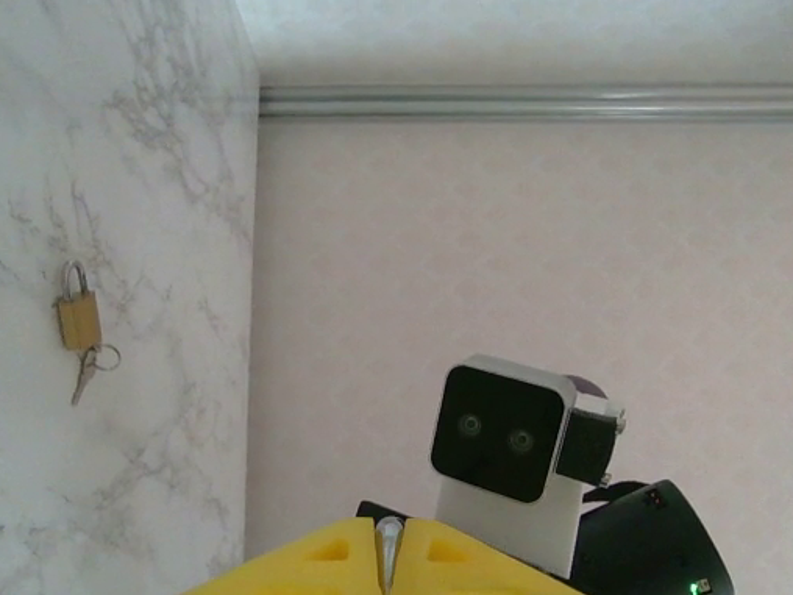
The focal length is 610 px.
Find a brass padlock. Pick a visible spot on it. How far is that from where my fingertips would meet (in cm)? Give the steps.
Where the fingertips would meet: pixel (386, 555), depth ~ 9.5 cm
Brass padlock: pixel (75, 308), depth ~ 29.3 cm
Ahead = object depth - fingertip depth = 29.3 - 9.5 = 19.8 cm
Right of the fingertips ~ -14.8 cm
Down from the fingertips ~ -5.7 cm
Total distance = sqrt(ahead**2 + right**2 + down**2) = sqrt(19.8**2 + (-14.8)**2 + (-5.7)**2) = 25.4 cm
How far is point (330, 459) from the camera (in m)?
0.745
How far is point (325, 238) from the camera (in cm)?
78.3
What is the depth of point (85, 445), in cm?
31.6
